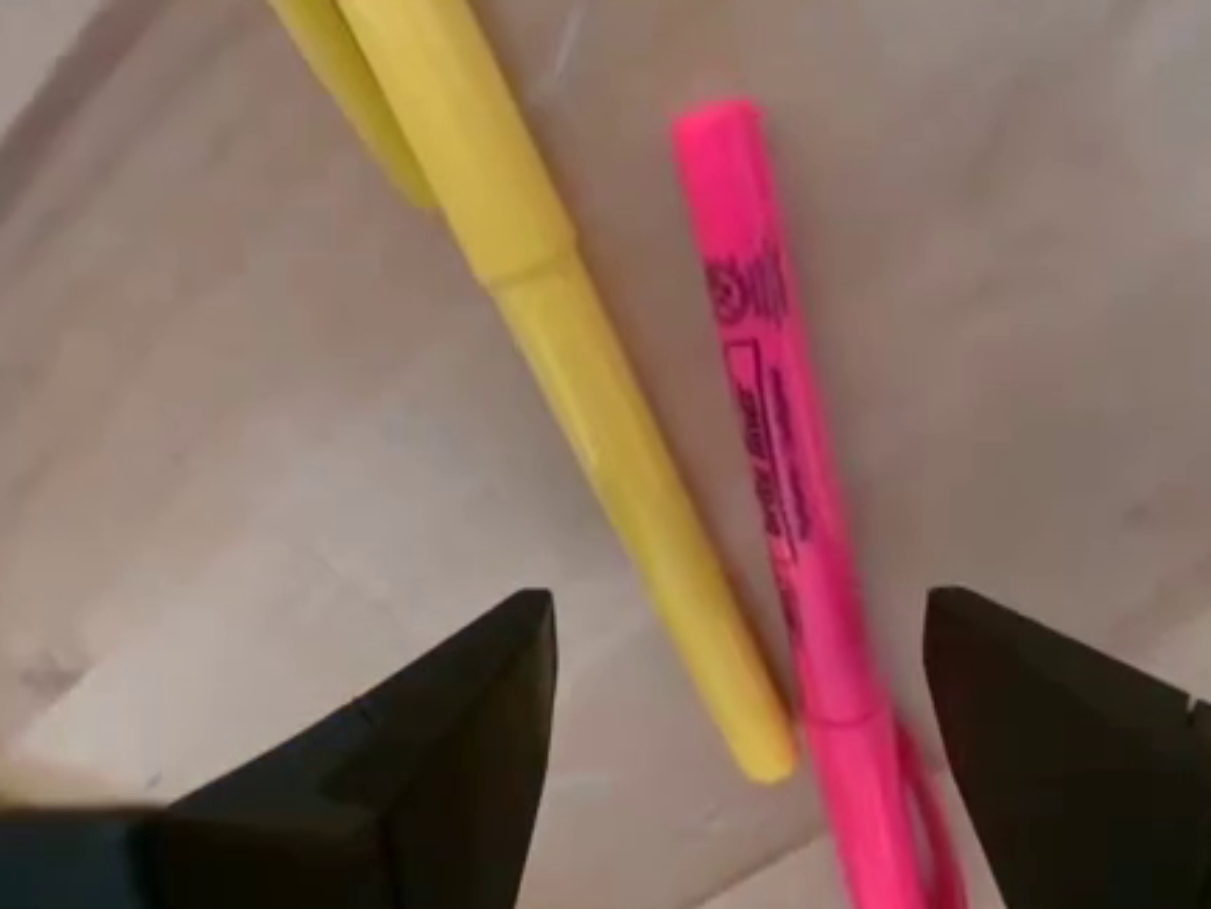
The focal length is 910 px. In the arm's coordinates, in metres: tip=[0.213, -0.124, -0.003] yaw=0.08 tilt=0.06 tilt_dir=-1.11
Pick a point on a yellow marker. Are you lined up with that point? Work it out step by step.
Yellow marker: at (415, 79)
Spot straight below the gripper: (747, 612)
Offset right in the image ~ -0.034 m
Offset up in the image ~ 0.062 m
Image right, in the arm's axes = (cos(yaw), sin(yaw)) = (cos(0.08), sin(0.08)) = (0.997, 0.080)
Image up, in the arm's axes = (-sin(yaw), cos(yaw)) = (-0.080, 0.997)
Move = offset right * image right + offset up * image up = -0.034 * (0.997, 0.080) + 0.062 * (-0.080, 0.997) = (-0.039, 0.059) m
Goal = tip + move = (0.213, -0.124) + (-0.039, 0.059) = (0.174, -0.065) m
Length of the move = sqrt((-0.039)**2 + 0.059**2) = 0.071 m
Lined up (within 0.02 m)? 0.071 >= 0.02, so no
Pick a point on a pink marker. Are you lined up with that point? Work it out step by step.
Pink marker: at (862, 750)
Spot straight below the gripper: (747, 612)
Offset right in the image ~ 0.016 m
Offset up in the image ~ -0.019 m
Image right, in the arm's axes = (cos(yaw), sin(yaw)) = (cos(0.08), sin(0.08)) = (0.997, 0.080)
Image up, in the arm's axes = (-sin(yaw), cos(yaw)) = (-0.080, 0.997)
Move = offset right * image right + offset up * image up = 0.016 * (0.997, 0.080) + (-0.019) * (-0.080, 0.997) = (0.017, -0.018) m
Goal = tip + move = (0.213, -0.124) + (0.017, -0.018) = (0.230, -0.142) m
Length of the move = sqrt(0.017**2 + (-0.018)**2) = 0.025 m
Lined up (within 0.02 m)? 0.025 >= 0.02, so no
